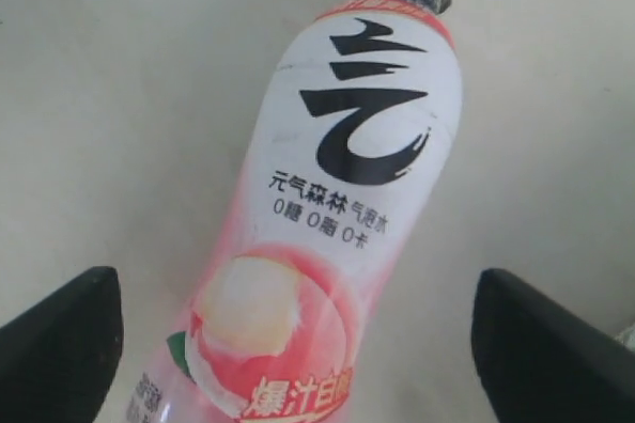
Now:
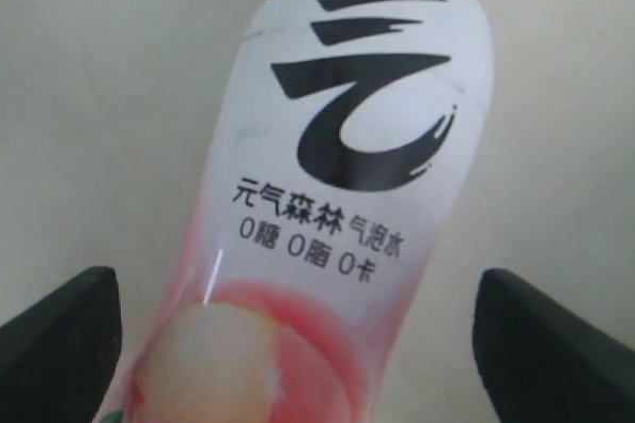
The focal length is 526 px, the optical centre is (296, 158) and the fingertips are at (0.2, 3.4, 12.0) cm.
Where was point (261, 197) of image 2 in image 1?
[289, 184]
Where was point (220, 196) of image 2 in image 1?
[260, 182]
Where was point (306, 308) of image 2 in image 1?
[318, 263]
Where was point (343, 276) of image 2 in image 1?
[345, 243]
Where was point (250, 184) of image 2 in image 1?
[282, 175]
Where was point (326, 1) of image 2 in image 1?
[341, 47]
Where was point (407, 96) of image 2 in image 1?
[395, 120]
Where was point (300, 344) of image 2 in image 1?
[314, 289]
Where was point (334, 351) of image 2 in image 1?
[337, 295]
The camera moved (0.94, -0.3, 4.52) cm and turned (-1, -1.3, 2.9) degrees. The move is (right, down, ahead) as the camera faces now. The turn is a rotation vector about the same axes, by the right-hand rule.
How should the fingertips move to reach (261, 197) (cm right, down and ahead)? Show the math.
In image 1: (289, 184)
Lens distortion: small
Without the rotation = (289, 184) rotated by (1, 1.3, -2.9) degrees = (302, 175)
Parallax in x = 302 - 261 = 41 px
Pixels from centre = 302 - 296 = 6 px
Depth = (focal length * move right - pixels from centre * move ahead) / parallax = (526 * 0.94 - 6 * 4.52) / 41 = (494.44 - 27.12) / 41 = 467.32 / 41 = 11.4 cm
Right of the camera = (x - centre x) * depth / focal length = (261 - 296) * 11.4 / 526 = -0.8 cm
Down from the camera = (y - centre y) * depth / focal length = (197 - 158) * 11.4 / 526 = 0.8 cm
Offset = (right, down, depth) - fingertips = (-0.8, 0.8, 11.4) - (0.2, 3.4, 12.0) = (-1.0, -2.6, -0.6) cm
Between the fingers? no
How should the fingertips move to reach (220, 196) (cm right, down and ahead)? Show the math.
In image 1: (260, 182)
Lens distortion: small
Without the rotation = (260, 182) rotated by (1, 1.3, -2.9) degrees = (273, 174)
Parallax in x = 273 - 220 = 53 px
Pixels from centre = 273 - 296 = -23 px
Depth = (focal length * move right - pixels from centre * move ahead) / parallax = (526 * 0.94 - (-23) * 4.52) / 53 = (494.44 - (-103.96)) / 53 = 598.4 / 53 = 11.3 cm
Right of the camera = (x - centre x) * depth / focal length = (220 - 296) * 11.3 / 526 = -1.6 cm
Down from the camera = (y - centre y) * depth / focal length = (196 - 158) * 11.3 / 526 = 0.8 cm
Offset = (right, down, depth) - fingertips = (-1.6, 0.8, 11.3) - (0.2, 3.4, 12.0) = (-1.8, -2.6, -0.7) cm
Between the fingers? no
